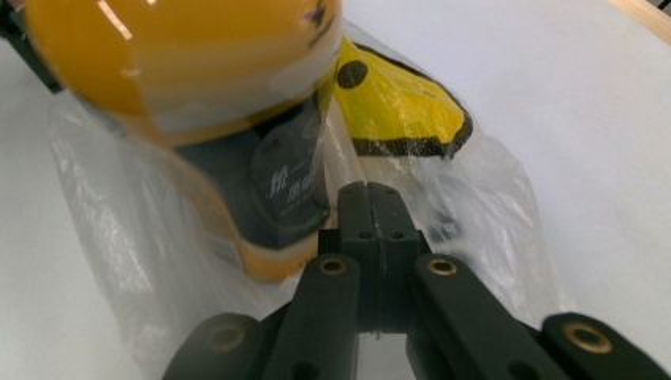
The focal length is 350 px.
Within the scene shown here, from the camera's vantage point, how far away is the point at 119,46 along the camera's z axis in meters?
0.065

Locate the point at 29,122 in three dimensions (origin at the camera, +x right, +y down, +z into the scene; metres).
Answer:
(-0.181, -0.040, 0.203)

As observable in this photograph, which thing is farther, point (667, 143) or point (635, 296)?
point (667, 143)

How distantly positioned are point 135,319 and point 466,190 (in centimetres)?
16.9

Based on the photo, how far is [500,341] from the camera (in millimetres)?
52

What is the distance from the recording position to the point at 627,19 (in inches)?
10.44

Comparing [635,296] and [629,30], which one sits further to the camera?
[629,30]

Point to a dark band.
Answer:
(288, 186)

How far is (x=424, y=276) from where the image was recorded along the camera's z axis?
0.068 meters

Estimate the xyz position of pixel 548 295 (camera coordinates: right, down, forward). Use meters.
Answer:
(0.101, 0.050, 0.162)

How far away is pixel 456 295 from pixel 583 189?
6.87 inches

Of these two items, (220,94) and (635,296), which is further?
(635,296)

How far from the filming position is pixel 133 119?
75 millimetres

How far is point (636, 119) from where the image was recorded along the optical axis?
0.217m

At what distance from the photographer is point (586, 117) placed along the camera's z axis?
21.6cm

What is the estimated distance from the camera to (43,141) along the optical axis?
196 mm

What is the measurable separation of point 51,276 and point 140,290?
45 millimetres

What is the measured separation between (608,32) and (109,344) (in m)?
0.371
